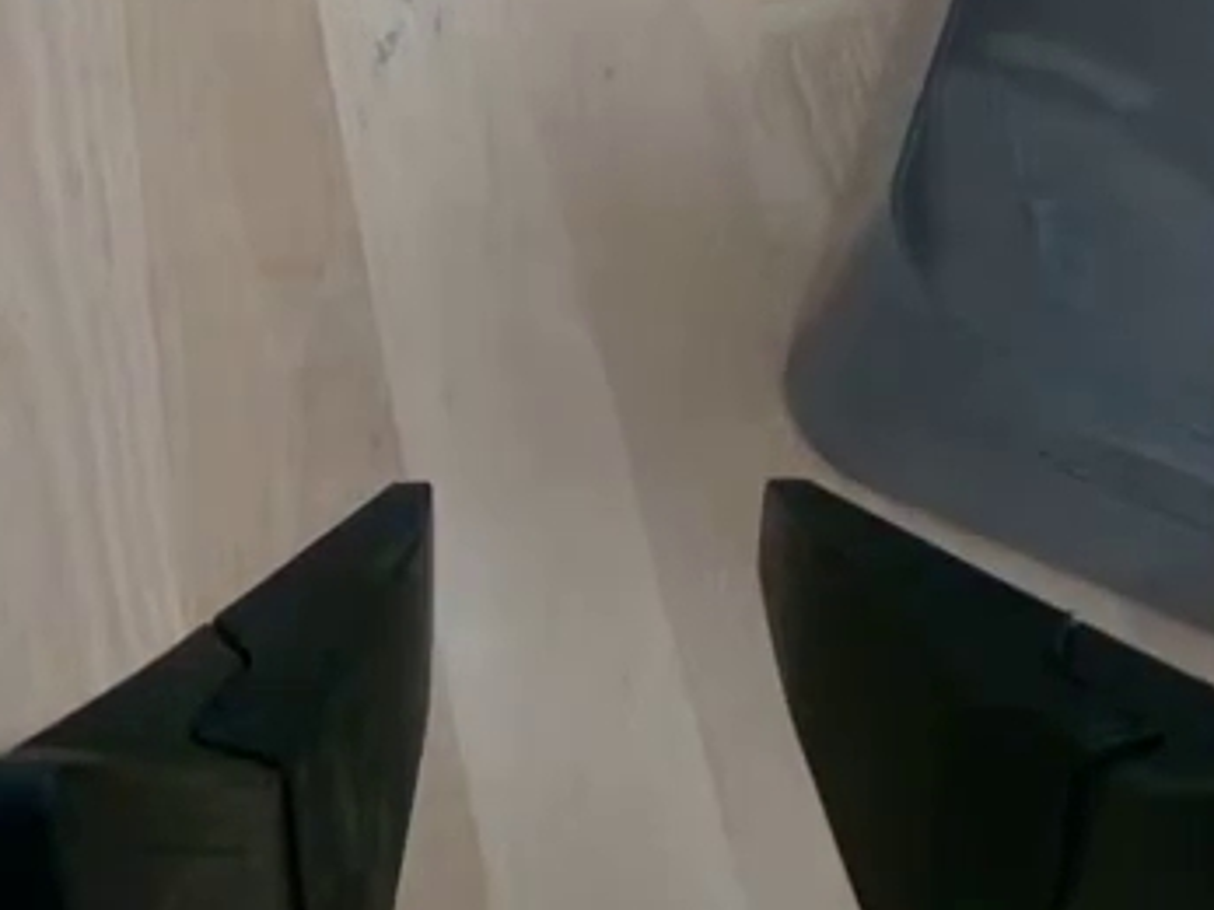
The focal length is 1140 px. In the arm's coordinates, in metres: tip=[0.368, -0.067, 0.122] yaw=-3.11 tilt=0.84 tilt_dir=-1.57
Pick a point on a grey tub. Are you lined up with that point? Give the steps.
Grey tub: pixel (1110, 292)
Spot straight below the gripper: (516, 717)
Gap right in the picture ≈ 0.136 m
Gap up in the picture ≈ 0.093 m
Picture right, in the arm's axes = (cos(yaw), sin(yaw)) = (cos(-3.11), sin(-3.11)) = (-1.000, -0.032)
Picture up, in the arm's axes = (-sin(yaw), cos(yaw)) = (0.032, -1.000)
Move = gap right × picture right + gap up × picture up = 0.136 × (-1.000, -0.032) + 0.093 × (0.032, -1.000) = (-0.133, -0.097) m
Goal = tip + move = (0.368, -0.067) + (-0.133, -0.097) = (0.235, -0.164) m
Distance to move = √((-0.133)² + (-0.097)²) = 0.165 m
Lined up (within 0.02 m)? 0.165 ≥ 0.02, so no
